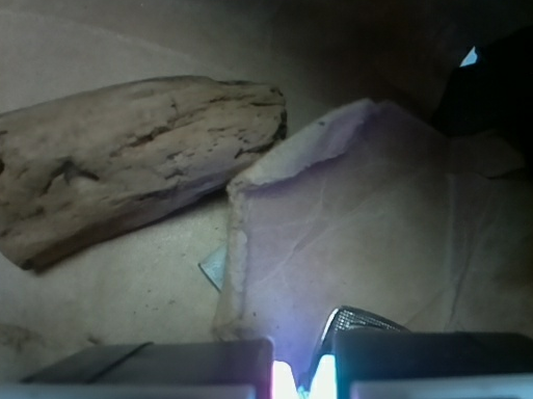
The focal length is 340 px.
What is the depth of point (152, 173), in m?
0.06
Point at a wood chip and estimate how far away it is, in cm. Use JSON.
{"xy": [121, 160], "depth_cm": 5.3}
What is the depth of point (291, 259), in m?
0.07
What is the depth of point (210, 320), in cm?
6.9
